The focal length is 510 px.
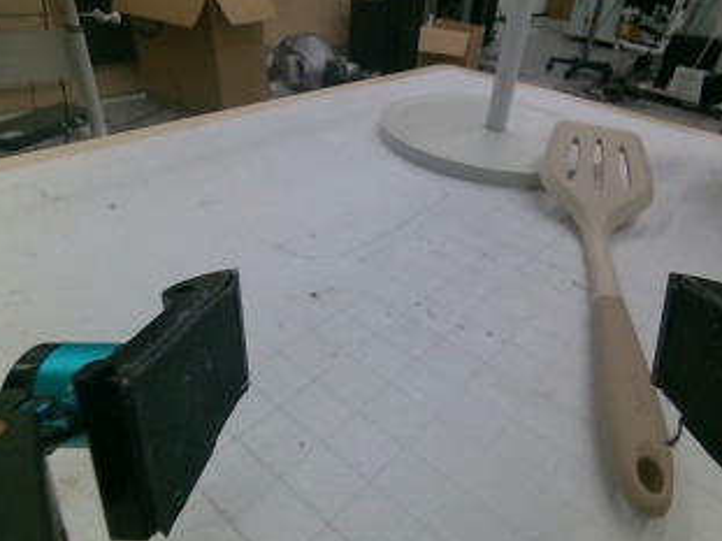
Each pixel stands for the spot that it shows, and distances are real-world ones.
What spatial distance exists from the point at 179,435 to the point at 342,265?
8.15 inches

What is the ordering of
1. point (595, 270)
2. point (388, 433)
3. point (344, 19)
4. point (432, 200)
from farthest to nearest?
point (344, 19), point (432, 200), point (595, 270), point (388, 433)

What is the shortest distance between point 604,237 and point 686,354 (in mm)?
243

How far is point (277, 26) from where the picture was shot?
9.217 ft

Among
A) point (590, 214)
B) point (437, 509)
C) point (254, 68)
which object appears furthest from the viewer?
point (254, 68)

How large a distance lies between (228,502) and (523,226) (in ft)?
0.805

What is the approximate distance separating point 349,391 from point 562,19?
5.215m

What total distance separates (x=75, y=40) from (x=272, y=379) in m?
1.801

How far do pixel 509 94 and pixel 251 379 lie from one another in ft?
1.137

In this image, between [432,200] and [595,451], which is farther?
[432,200]

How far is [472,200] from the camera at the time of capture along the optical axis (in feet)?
1.171

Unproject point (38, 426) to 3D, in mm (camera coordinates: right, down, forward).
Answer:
(-40, 19, 65)

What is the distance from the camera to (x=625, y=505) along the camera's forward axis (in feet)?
0.549

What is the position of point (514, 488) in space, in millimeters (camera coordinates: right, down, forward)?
(54, 77, 172)

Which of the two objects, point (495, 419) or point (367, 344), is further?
point (367, 344)

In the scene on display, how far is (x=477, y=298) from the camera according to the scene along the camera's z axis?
0.857 ft

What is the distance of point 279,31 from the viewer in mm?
2832

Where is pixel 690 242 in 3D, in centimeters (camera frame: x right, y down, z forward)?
(22.3, -1.9, 32.3)

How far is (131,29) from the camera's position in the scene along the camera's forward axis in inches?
89.14

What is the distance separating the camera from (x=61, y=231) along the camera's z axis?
0.977 ft

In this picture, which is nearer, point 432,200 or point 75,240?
point 75,240

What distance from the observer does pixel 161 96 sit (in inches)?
92.83

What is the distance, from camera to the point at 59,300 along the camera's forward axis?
9.72 inches
